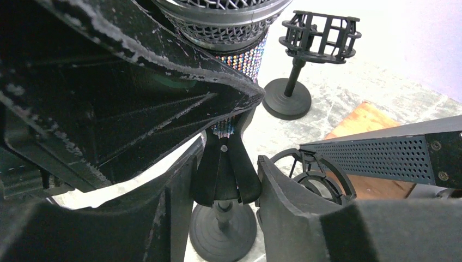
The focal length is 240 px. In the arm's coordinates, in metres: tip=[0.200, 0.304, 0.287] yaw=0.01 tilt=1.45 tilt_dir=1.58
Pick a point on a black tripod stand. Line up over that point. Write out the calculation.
Black tripod stand: at (287, 96)
Going straight down, the gripper lands at: (226, 159)
Offset right in the picture: about 0.122 m
Offset up in the picture: about 0.275 m
Picture right, in the arm's axes = (cos(yaw), sin(yaw)) = (cos(0.01), sin(0.01)) = (1.000, 0.010)
Picture up, in the arm's axes = (-sin(yaw), cos(yaw)) = (-0.010, 1.000)
Move = offset right * picture right + offset up * picture up = 0.122 * (1.000, 0.010) + 0.275 * (-0.010, 1.000) = (0.119, 0.276) m
Target = tip + move = (0.200, 0.304) + (0.119, 0.276) = (0.319, 0.580) m
Distance to move = sqrt(0.119^2 + 0.276^2) = 0.301 m
Lined up before moving (within 0.02 m)? 0.301 >= 0.02, so no
